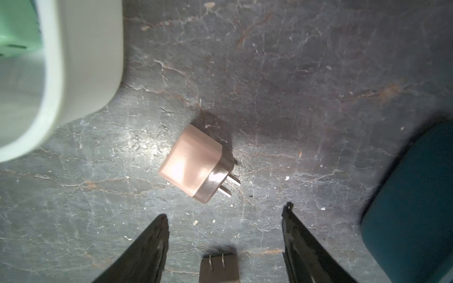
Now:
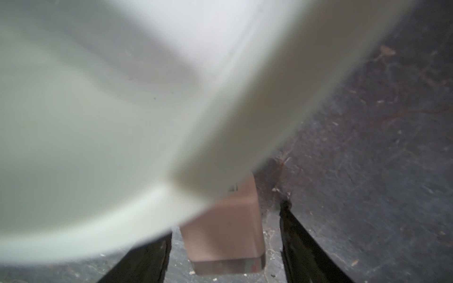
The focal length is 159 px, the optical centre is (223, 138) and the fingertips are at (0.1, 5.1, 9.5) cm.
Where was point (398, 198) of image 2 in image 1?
[289, 87]
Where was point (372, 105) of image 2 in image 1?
[225, 38]
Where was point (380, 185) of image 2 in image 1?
[270, 85]
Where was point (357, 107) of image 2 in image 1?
[217, 44]
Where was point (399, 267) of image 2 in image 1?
[334, 139]
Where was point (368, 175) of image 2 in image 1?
[257, 83]
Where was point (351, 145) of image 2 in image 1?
[231, 70]
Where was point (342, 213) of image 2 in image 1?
[261, 119]
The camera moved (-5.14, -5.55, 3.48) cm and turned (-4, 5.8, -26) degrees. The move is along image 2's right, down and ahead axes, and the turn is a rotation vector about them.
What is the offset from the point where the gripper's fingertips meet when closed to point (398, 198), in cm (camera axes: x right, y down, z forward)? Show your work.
Match in image 1: (289, 87)
Lens distortion: small
Without the rotation = (289, 87) rotated by (4, -5.8, 26) degrees = (290, 107)
Shift in x = 290 - 398 = -108 px
Pixels from centre = 290 - 223 = 67 px
Depth = (focal length * move right - pixels from centre * move ahead) / shift = (159 * (-5.14) - 67 * 3.48) / (-108) = (-817.26 - 233.16) / (-108) = -1050.42 / (-108) = 9.7 cm
Right of the camera: about 10.8 cm
Down from the camera: about 3.5 cm
Offset = (right, down, depth) - fingertips = (10.8, 3.5, 9.7) - (0.1, 5.1, 9.5) = (10.7, -1.6, 0.2) cm
Between the fingers? no
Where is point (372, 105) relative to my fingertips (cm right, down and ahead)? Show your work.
Match in image 1: (225, 38)
Lens distortion: small
Without the rotation = (225, 38) rotated by (4, -5.8, 26) degrees = (257, 31)
Shift in x = 257 - 372 = -115 px
Pixels from centre = 257 - 223 = 34 px
Depth = (focal length * move right - pixels from centre * move ahead) / shift = (159 * (-5.14) - 34 * 3.48) / (-115) = (-817.26 - 118.32) / (-115) = -935.58 / (-115) = 8.1 cm
Right of the camera = (x - centre x) * depth / focal length = (372 - 223) * 8.1 / 159 = 7.6 cm
Down from the camera = (y - centre y) * depth / focal length = (105 - 138) * 8.1 / 159 = -1.7 cm
Offset = (right, down, depth) - fingertips = (7.6, -1.7, 8.1) - (0.1, 5.1, 9.5) = (7.5, -6.8, -1.4) cm
Between the fingers? no
